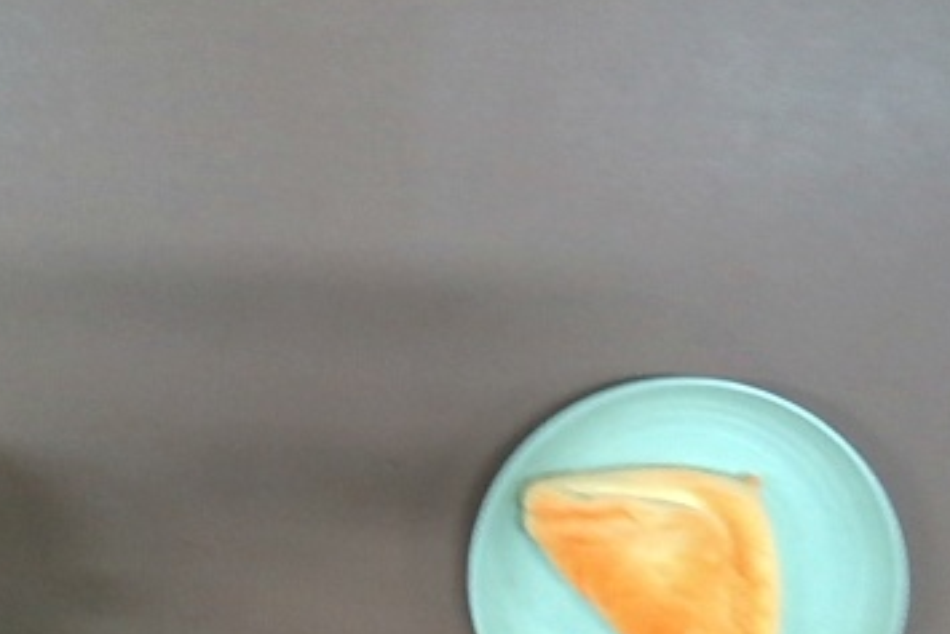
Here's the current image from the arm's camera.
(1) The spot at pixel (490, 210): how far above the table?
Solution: 0.000 meters
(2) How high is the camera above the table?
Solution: 0.482 meters
